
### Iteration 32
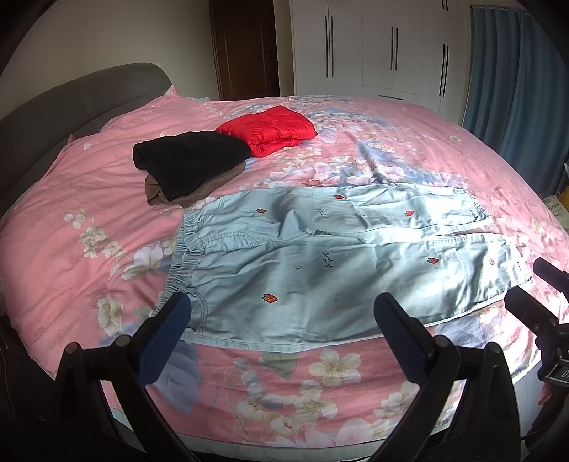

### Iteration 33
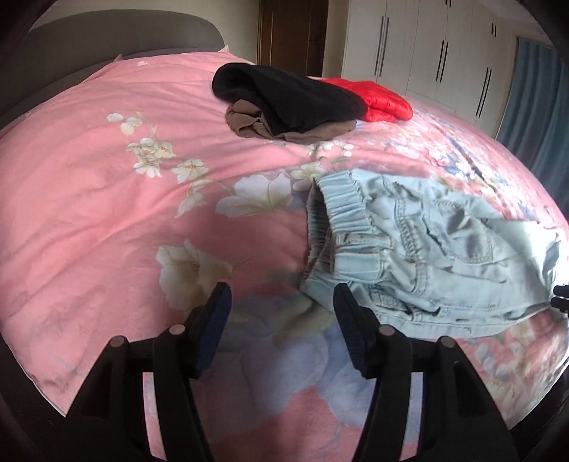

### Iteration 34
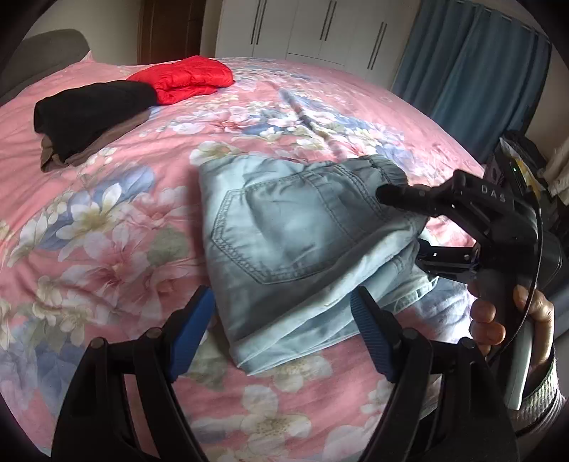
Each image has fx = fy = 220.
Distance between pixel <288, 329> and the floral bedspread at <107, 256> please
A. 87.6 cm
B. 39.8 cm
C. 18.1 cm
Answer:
C. 18.1 cm
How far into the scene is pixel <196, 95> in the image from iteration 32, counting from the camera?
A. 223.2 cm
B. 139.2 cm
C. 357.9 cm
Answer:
A. 223.2 cm
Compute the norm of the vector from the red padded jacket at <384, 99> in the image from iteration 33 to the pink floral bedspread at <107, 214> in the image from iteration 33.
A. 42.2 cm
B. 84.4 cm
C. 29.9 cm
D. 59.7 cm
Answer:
D. 59.7 cm
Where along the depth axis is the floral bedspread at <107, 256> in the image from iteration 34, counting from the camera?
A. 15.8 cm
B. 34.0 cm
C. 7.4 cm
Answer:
A. 15.8 cm
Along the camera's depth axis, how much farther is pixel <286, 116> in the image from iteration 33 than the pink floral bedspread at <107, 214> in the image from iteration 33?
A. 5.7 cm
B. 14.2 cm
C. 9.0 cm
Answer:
B. 14.2 cm
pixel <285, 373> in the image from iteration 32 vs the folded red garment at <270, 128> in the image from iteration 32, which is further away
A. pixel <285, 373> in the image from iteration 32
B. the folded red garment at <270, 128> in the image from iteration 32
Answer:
B. the folded red garment at <270, 128> in the image from iteration 32
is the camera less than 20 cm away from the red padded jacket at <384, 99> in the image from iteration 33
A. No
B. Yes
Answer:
A. No
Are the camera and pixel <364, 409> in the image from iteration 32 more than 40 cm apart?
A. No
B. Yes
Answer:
A. No
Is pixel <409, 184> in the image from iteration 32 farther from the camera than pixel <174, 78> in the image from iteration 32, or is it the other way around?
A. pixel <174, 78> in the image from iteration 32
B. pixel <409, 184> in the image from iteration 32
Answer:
A. pixel <174, 78> in the image from iteration 32
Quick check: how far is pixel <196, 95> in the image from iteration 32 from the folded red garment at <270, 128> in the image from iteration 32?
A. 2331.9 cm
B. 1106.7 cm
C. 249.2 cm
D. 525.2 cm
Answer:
C. 249.2 cm
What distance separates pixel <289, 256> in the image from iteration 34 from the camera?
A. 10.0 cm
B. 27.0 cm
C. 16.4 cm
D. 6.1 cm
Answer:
C. 16.4 cm
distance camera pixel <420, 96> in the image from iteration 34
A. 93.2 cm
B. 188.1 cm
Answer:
B. 188.1 cm
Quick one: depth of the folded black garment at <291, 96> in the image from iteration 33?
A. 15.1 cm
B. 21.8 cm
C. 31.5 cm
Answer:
C. 31.5 cm
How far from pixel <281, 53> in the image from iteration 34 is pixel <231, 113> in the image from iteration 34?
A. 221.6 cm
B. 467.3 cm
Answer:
A. 221.6 cm
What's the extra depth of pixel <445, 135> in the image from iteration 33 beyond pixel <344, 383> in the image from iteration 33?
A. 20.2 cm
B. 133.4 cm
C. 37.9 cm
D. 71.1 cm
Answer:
C. 37.9 cm
